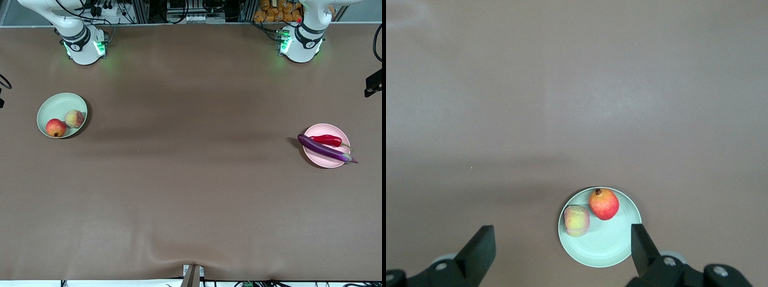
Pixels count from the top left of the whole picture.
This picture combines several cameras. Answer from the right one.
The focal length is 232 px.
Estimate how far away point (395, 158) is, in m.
0.62
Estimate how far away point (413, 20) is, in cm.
59.3
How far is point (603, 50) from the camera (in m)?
0.60
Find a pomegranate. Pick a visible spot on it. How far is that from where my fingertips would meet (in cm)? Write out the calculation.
Where the fingertips would meet: at (563, 228), depth ≈ 16.4 cm
Pomegranate: at (604, 204), depth ≈ 55.6 cm
Ahead = object depth − fingertip depth = 55.6 − 16.4 = 39.2 cm
Right of the fingertips ≈ 7.4 cm
Down from the fingertips ≈ 8.4 cm
Total distance = √(ahead² + right² + down²) = √(39.2² + 7.4² + 8.4²) = 40.8 cm
